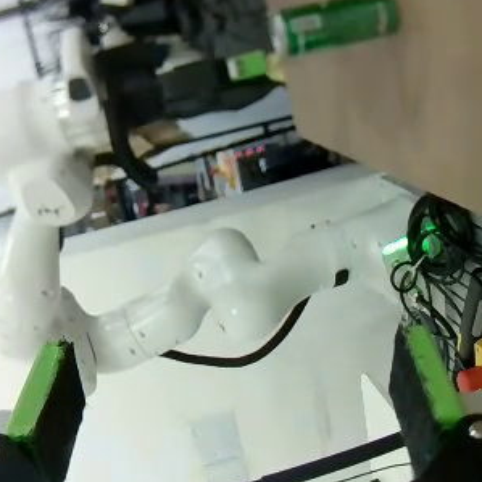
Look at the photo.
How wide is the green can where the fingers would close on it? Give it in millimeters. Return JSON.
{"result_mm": 49}
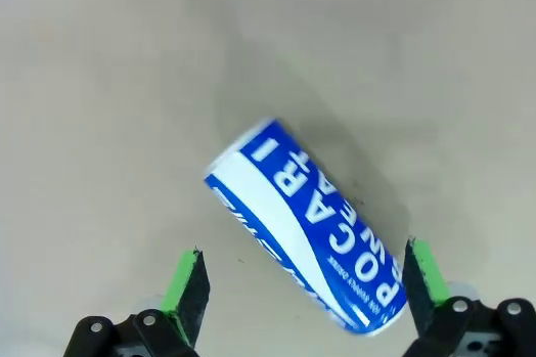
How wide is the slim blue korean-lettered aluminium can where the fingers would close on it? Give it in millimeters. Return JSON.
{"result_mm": 47}
